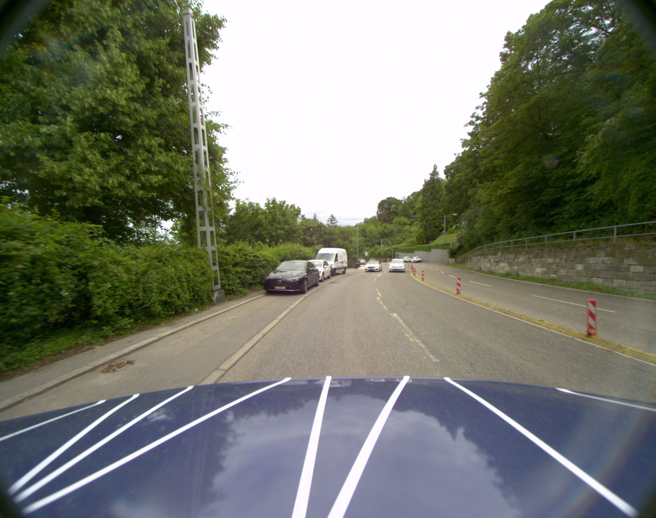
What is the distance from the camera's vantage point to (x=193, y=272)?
21.8ft

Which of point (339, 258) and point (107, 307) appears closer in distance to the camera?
point (107, 307)

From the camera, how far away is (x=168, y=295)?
542 centimetres

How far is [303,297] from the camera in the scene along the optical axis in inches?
391

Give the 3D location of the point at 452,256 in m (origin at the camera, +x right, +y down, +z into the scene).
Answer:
(23.78, -0.92, 44.42)

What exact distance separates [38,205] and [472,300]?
14.2 meters

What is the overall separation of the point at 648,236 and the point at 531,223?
30.2ft

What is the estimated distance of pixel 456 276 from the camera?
2053cm

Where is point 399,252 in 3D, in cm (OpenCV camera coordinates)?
(2364, -307, 7765)

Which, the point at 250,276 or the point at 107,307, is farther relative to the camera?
the point at 250,276

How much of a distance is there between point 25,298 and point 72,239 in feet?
3.72

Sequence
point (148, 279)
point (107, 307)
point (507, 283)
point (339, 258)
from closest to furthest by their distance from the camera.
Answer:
point (107, 307)
point (148, 279)
point (507, 283)
point (339, 258)

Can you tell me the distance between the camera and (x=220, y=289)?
836 centimetres

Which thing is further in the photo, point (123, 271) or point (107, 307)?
point (123, 271)

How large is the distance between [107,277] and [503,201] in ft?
71.6

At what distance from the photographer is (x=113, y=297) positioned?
435cm

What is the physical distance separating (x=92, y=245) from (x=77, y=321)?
1490mm

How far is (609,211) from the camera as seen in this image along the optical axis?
1155 cm

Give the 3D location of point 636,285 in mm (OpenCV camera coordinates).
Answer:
(11906, 912, 8918)

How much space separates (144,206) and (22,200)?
8.97ft

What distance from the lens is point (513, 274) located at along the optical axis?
17.0 m

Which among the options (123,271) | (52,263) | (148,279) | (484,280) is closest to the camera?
(52,263)

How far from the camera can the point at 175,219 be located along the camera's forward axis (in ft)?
27.9
